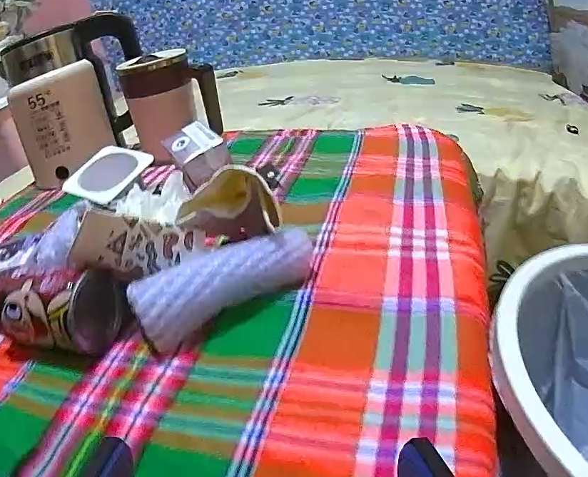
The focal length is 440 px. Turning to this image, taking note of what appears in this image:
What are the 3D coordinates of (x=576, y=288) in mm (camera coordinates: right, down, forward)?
(215, 26, 284)

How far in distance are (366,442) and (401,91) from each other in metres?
1.07

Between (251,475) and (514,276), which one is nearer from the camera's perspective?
(251,475)

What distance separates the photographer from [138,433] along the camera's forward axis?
0.605ft

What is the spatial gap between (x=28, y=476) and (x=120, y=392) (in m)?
0.07

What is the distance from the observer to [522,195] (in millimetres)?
596

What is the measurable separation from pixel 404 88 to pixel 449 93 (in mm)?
129

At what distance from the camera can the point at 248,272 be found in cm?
24.8

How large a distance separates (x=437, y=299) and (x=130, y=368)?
7.11 inches

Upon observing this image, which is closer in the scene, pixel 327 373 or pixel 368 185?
pixel 327 373

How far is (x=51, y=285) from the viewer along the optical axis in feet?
0.73

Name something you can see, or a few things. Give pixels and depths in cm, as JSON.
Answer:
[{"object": "paper cup", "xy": [166, 232], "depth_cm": 24.8}, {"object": "yellow sheet", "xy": [523, 147], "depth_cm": 68.1}, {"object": "white roll", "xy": [223, 282], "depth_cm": 24.0}, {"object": "can", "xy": [52, 307], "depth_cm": 21.6}]

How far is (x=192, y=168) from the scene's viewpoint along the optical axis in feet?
1.06

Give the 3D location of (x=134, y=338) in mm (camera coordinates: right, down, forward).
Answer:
(-96, 58, 246)

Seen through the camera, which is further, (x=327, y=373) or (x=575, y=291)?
(x=575, y=291)

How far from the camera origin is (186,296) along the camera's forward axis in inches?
9.01

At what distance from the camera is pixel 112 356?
9.23 inches

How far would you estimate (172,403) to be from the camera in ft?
0.66
